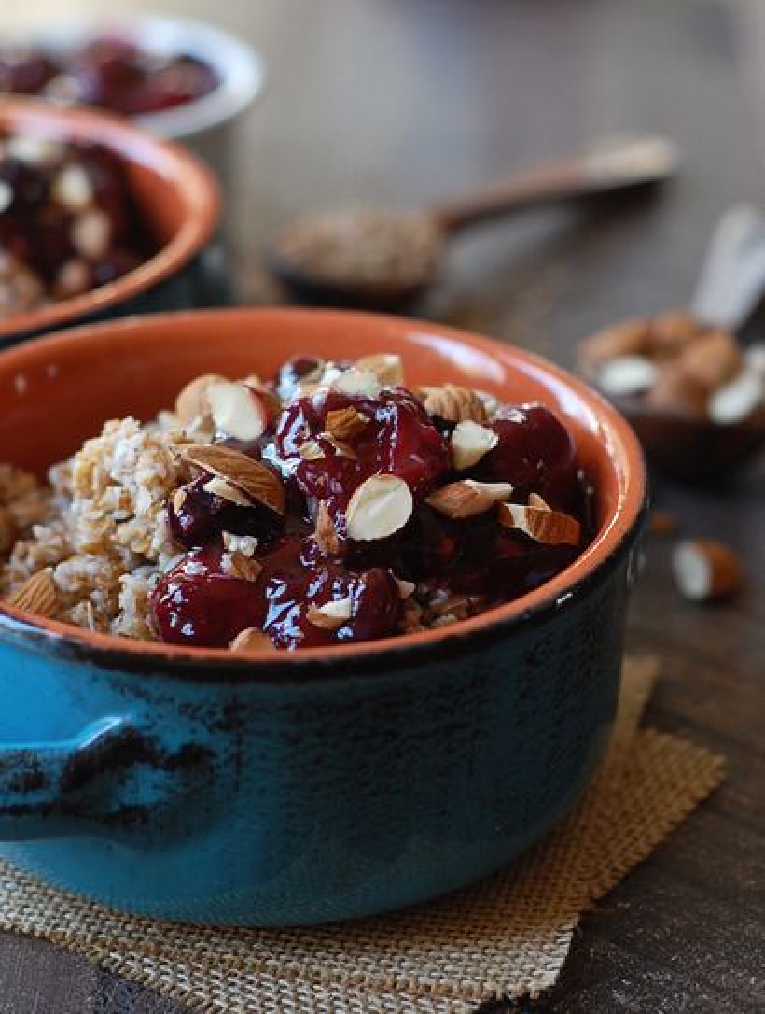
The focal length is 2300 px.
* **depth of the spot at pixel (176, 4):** 41 inches
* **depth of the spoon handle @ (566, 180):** 30 inches
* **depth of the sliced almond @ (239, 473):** 16 inches
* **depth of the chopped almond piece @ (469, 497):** 16 inches
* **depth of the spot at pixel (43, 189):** 23 inches
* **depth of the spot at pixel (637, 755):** 18 inches
